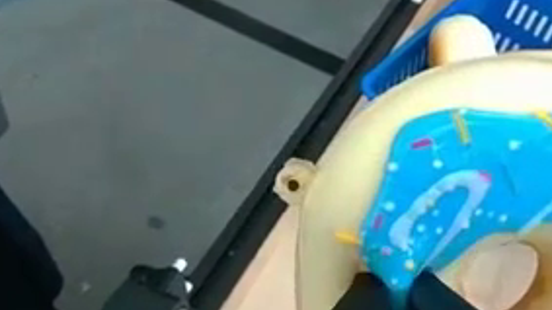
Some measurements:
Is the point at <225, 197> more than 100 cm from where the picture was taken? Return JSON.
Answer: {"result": true}
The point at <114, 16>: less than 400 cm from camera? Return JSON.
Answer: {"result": true}
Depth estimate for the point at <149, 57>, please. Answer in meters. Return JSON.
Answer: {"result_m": 1.653}
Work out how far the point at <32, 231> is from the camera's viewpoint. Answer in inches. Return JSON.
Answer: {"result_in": 26.2}
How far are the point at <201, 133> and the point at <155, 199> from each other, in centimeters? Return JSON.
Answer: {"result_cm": 20.8}
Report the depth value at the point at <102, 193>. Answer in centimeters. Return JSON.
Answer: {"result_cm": 138.4}
